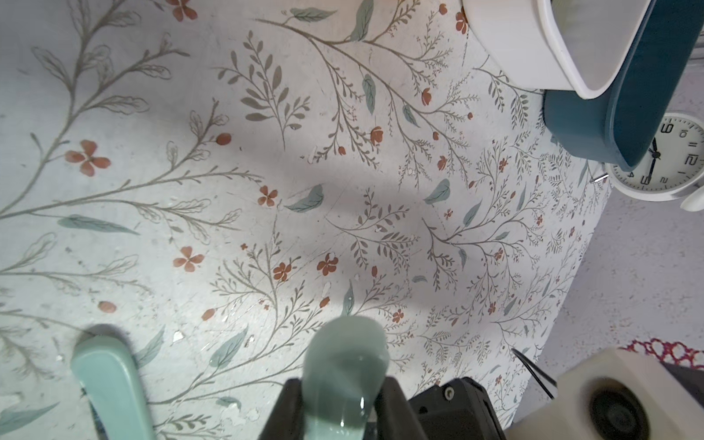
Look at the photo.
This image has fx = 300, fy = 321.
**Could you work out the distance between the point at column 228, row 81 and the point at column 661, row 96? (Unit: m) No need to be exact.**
0.50 m

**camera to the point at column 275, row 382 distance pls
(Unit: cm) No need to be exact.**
21 cm

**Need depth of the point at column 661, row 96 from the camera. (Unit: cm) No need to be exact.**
37 cm

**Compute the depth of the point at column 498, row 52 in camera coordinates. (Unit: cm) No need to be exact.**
24 cm

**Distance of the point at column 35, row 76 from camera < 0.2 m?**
yes

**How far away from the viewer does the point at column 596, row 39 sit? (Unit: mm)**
270 mm

